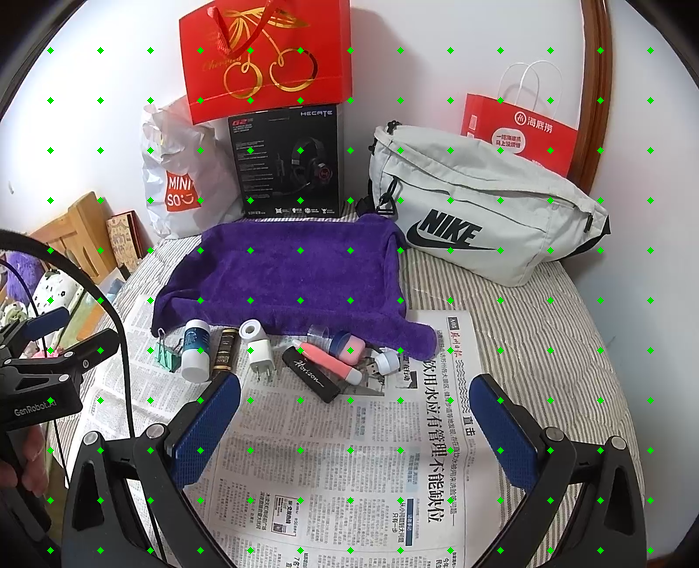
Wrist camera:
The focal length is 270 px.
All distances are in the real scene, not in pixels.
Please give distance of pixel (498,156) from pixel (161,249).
Close to 68.7 cm.
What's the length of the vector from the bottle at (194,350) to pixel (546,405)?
Roughly 42.3 cm.
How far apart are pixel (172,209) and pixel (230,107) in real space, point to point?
Estimated: 23.3 cm.
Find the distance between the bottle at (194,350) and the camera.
Maybe 27.0 cm.
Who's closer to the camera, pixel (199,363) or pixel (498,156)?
The nearer one is pixel (199,363).
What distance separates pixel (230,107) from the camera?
Somewhere near 35.9 cm.
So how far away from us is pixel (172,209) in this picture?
Somewhere near 43.0 cm.
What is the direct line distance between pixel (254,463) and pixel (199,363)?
Somewhere around 12.8 cm.
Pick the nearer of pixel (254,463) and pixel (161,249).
Pixel (254,463) is nearer the lens.
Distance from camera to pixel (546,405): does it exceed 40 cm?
No.
